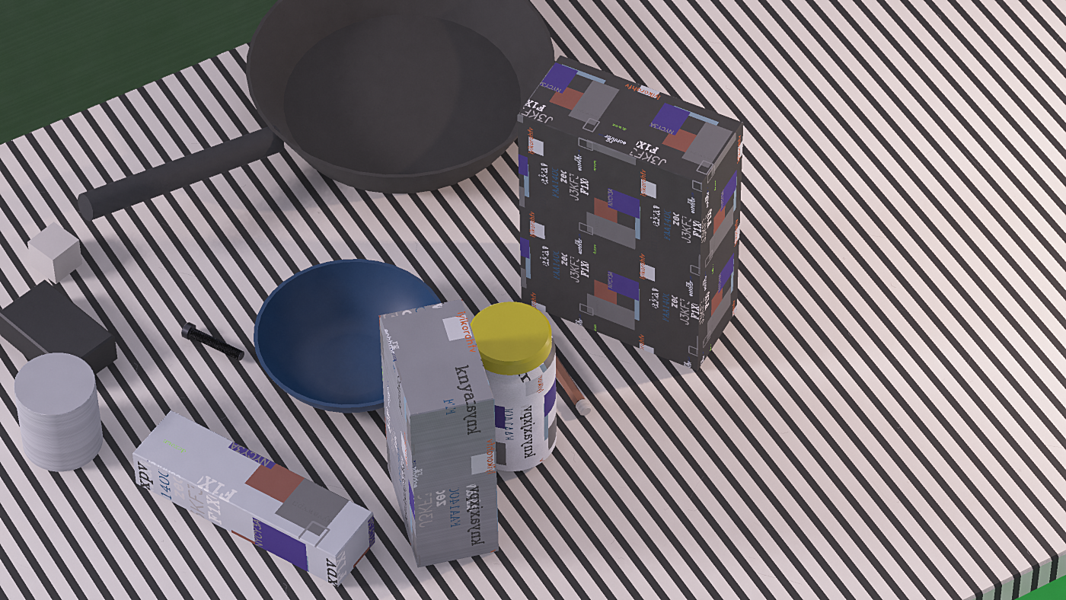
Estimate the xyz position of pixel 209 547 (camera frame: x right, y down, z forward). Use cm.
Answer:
(-23.3, 17.8, 320.7)

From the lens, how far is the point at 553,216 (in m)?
3.261

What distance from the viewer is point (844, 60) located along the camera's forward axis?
3.516 metres

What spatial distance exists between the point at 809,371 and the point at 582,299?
0.580 ft

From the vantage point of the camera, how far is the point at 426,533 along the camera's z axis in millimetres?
3164

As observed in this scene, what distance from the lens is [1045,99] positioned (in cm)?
348.6

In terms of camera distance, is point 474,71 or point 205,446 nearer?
point 205,446

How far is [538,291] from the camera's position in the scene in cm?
333.4

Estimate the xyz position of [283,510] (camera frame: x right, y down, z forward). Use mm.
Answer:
(-178, 150, 3182)

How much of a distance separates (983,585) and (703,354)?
11.26 inches

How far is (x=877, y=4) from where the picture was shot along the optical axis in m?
3.556

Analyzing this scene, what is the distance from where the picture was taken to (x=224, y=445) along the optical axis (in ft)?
10.570

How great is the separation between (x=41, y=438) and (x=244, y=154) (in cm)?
30.3

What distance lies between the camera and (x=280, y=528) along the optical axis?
3.172m

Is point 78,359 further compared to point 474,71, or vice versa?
point 474,71

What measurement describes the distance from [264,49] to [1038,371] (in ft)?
2.165

